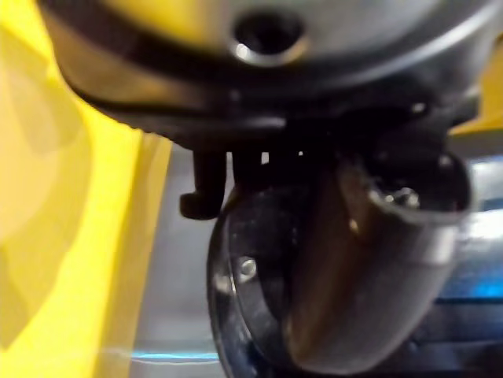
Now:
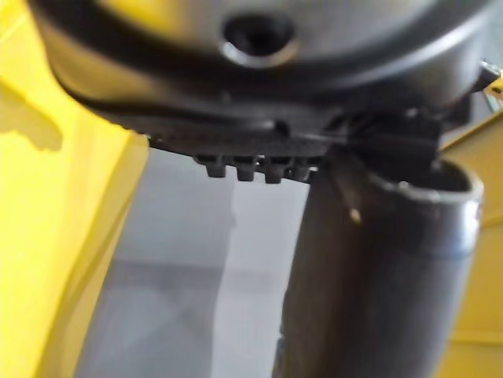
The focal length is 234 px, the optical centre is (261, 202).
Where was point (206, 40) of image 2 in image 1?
moved
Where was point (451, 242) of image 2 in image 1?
moved
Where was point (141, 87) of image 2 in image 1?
moved
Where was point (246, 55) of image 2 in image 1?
moved
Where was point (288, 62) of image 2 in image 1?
moved
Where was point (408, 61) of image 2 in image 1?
moved
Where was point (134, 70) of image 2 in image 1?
moved
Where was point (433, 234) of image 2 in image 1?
moved
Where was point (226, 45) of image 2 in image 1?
moved
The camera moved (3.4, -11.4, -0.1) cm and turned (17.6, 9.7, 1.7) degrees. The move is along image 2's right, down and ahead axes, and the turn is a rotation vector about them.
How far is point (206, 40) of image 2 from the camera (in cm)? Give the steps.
In image 1: it moved, so can't triangulate
Depth by eye ≈ 4.2 cm
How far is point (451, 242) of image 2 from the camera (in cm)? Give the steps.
In image 1: it moved, so can't triangulate
Depth by eye ≈ 4.2 cm
